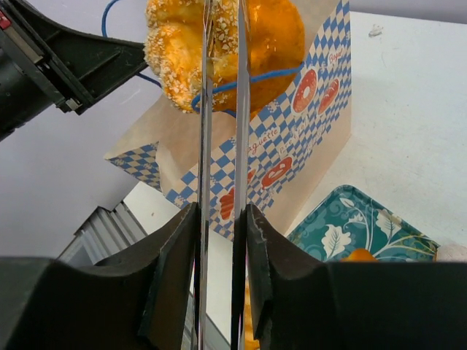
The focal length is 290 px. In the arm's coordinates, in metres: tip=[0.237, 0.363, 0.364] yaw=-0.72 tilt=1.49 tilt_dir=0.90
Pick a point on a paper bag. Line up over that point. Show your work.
Paper bag: at (300, 131)
Where the gripper would land: (337, 310)
Gap right in the picture ≈ 0.020 m (measured in the arm's xy plane; from this camera angle, the point appears left of the landing spot)
Gap up in the picture ≈ 0.182 m
Picture right, in the arm's axes = (cos(yaw), sin(yaw)) = (cos(-0.72), sin(-0.72)) = (0.752, -0.659)
Picture up, in the arm's axes = (-sin(yaw), cos(yaw)) = (0.659, 0.752)
Move = gap right · picture right + gap up · picture up = 0.020 · (0.752, -0.659) + 0.182 · (0.659, 0.752) = (0.135, 0.124) m
Goal = tip + move = (0.237, 0.363) + (0.135, 0.124) = (0.372, 0.487) m
Distance to move = √(0.135² + 0.124²) = 0.183 m
Lined up already (within 0.02 m)? 0.183 ≥ 0.02, so no
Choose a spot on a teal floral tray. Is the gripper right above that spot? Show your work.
Teal floral tray: at (349, 222)
Where the gripper would land: (337, 310)
Gap right in the picture ≈ 0.042 m
Gap up in the picture ≈ 0.125 m
Picture right, in the arm's axes = (cos(yaw), sin(yaw)) = (cos(-0.72), sin(-0.72)) = (0.752, -0.659)
Picture up, in the arm's axes = (-sin(yaw), cos(yaw)) = (0.659, 0.752)
Move = gap right · picture right + gap up · picture up = 0.042 · (0.752, -0.659) + 0.125 · (0.659, 0.752) = (0.114, 0.066) m
Goal = tip + move = (0.237, 0.363) + (0.114, 0.066) = (0.351, 0.429) m
Distance to move = √(0.114² + 0.066²) = 0.132 m
Lined up (within 0.02 m)? 0.132 ≥ 0.02, so no
